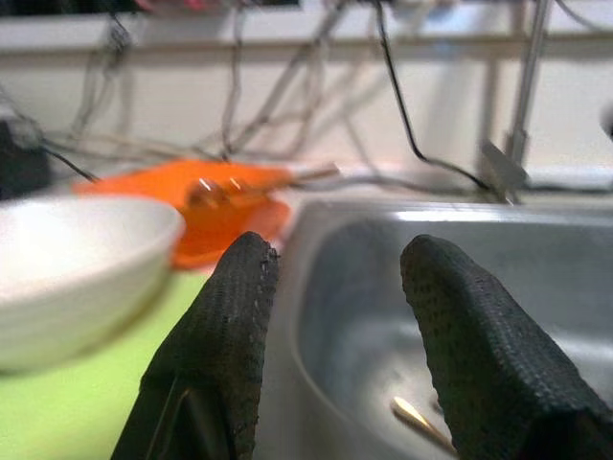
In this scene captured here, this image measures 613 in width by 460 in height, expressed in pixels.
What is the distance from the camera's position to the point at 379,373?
46.3 cm

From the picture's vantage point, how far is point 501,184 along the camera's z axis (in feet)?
1.580

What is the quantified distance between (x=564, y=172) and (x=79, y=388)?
60.6 centimetres

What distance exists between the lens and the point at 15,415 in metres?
0.185

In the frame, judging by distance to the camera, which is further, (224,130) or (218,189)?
(224,130)

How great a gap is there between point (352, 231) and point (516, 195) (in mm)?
220

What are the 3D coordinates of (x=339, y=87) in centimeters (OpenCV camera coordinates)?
(4.3, -20.3, 54.5)

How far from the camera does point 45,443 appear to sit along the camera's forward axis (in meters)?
0.170

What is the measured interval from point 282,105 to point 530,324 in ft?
1.781

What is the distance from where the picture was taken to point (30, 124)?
57.5cm

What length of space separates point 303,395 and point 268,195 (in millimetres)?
207

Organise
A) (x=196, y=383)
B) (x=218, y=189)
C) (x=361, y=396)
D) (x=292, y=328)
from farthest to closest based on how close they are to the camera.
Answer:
(x=361, y=396) > (x=218, y=189) > (x=292, y=328) > (x=196, y=383)

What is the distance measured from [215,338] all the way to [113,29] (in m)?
0.609

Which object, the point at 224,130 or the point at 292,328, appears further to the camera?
the point at 224,130

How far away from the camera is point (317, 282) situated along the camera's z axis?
346 mm

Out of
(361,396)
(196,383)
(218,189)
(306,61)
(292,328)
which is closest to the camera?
(196,383)

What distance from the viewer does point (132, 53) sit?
56.8 cm

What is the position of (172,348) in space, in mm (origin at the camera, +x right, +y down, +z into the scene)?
(-23, 19, 64)

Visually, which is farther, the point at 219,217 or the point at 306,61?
the point at 306,61

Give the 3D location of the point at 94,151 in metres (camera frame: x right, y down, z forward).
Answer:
(-0.348, -0.130, 0.624)

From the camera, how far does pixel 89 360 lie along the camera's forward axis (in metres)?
0.216

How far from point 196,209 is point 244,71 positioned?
315mm

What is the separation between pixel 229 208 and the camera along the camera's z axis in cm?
33.0
